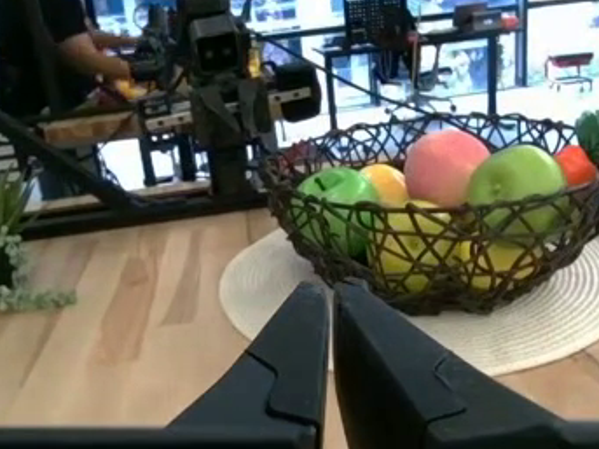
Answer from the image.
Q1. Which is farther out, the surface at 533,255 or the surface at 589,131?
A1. The surface at 589,131

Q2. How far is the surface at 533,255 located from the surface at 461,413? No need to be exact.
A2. ~0.38 metres

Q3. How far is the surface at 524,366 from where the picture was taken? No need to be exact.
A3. ~0.39 metres

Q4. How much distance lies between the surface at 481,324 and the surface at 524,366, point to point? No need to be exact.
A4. ~0.06 metres

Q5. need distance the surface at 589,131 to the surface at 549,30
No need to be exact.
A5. ~4.17 metres

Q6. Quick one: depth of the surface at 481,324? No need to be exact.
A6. ~0.44 metres

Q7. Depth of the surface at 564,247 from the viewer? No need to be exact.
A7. ~0.41 metres

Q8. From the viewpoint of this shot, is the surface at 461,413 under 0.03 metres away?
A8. No

